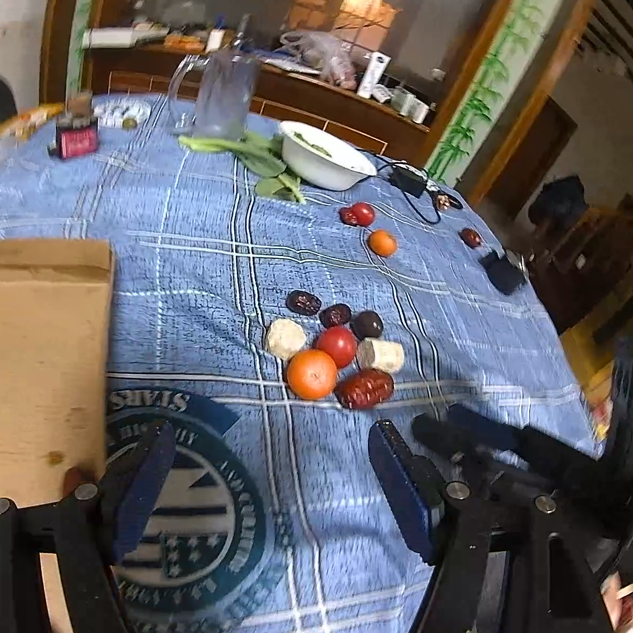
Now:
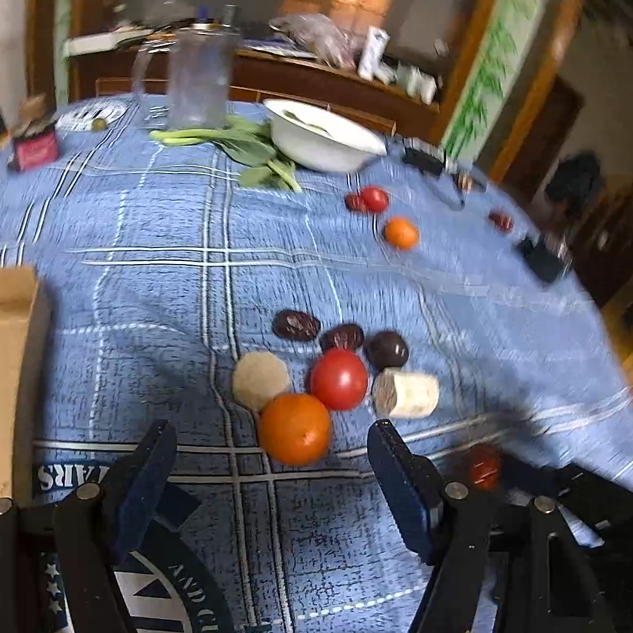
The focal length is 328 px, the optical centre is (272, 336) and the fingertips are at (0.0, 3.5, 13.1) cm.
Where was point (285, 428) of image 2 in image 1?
[305, 372]
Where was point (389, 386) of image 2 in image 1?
[369, 349]
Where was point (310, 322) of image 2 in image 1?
[314, 301]
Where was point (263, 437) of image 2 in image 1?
[288, 376]
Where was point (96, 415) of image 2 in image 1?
[161, 354]
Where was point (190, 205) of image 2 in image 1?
[221, 207]
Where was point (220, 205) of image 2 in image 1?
[243, 209]
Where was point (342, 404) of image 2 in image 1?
[337, 356]
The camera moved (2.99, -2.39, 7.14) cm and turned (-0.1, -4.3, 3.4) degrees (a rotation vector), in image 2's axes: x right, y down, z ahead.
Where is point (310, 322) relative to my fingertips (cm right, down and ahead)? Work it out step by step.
In image 1: (314, 301)
Lens distortion: small
With the camera's turn undone = (314, 301) rotated by (0.1, 4.3, -3.4) degrees = (337, 297)
Parallax in x = 337 − 310 = 27 px
Pixels from centre = 337 − 272 = 65 px
Depth = (focal length × move right − pixels from centre × move ahead) / parallax = (328 × 2.99 − 65 × 7.14) / 27 = (980.72 − 464.1) / 27 = 516.62 / 27 = 19.1 cm
Right of the camera = (x − centre x) × depth / focal length = (310 − 272) × 19.1 / 328 = 2.2 cm
Down from the camera = (y − centre y) × depth / focal length = (322 − 336) × 19.1 / 328 = -0.8 cm
From the fingertips = (right, down, depth) − fingertips = (2.2, -0.8, 19.1) − (0.0, 3.5, 13.1) = (2.2, -4.3, 6.0) cm
Would closing now pinch that exact spot? no
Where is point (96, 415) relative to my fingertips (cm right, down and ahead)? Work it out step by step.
In image 1: (161, 354)
Lens distortion: too large to triangulate
Depth ≈ 14.3 cm
Right of the camera ≈ -8.7 cm
Down from the camera ≈ 3.9 cm
From the fingertips = (right, down, depth) − fingertips = (-8.7, 3.9, 14.3) − (0.0, 3.5, 13.1) = (-8.7, 0.4, 1.2) cm
Would closing now pinch that exact spot? no
